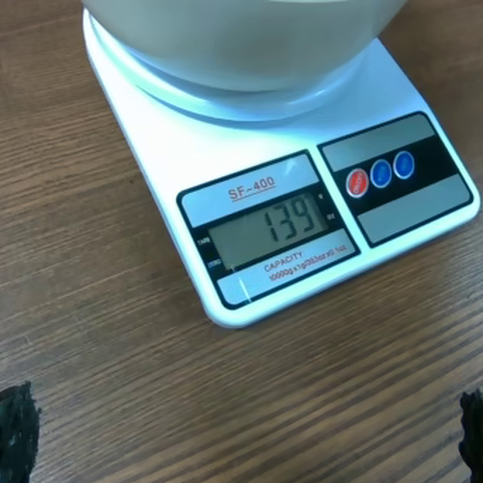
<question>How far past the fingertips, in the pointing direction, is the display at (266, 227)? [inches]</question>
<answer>4.5 inches</answer>
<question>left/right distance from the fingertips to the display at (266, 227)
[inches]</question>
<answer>0.1 inches right</answer>
